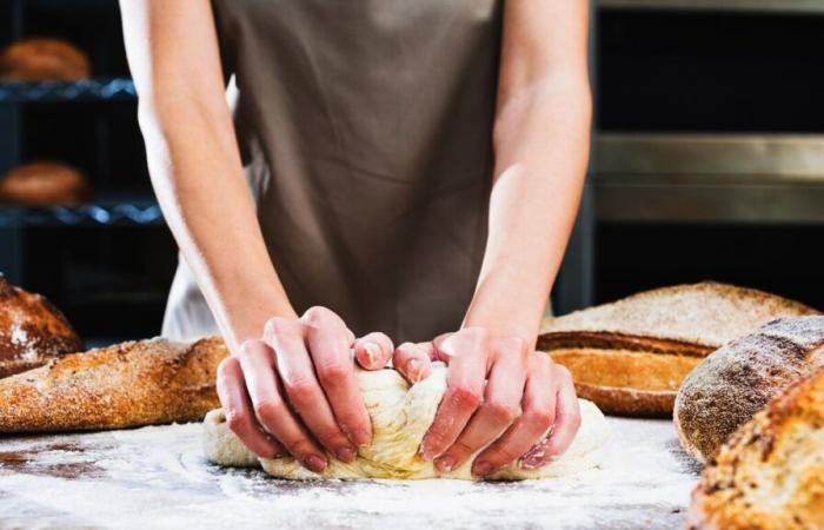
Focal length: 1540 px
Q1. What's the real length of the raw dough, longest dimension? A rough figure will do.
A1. Roughly 0.3m.

